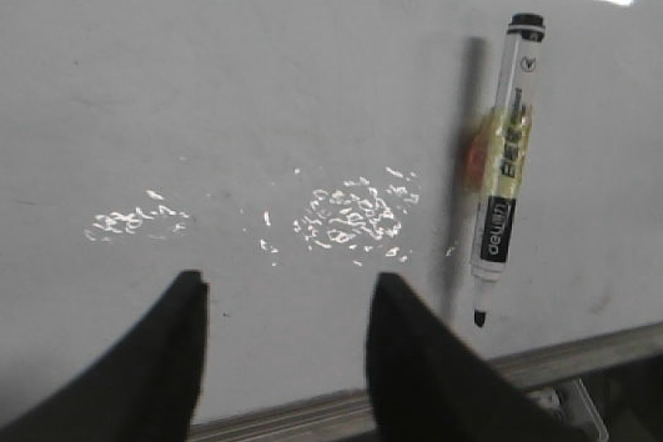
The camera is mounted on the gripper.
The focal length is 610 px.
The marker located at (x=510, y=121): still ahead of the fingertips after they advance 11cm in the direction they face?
Yes
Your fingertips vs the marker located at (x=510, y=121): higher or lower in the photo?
Lower
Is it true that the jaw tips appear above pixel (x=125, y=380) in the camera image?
Yes
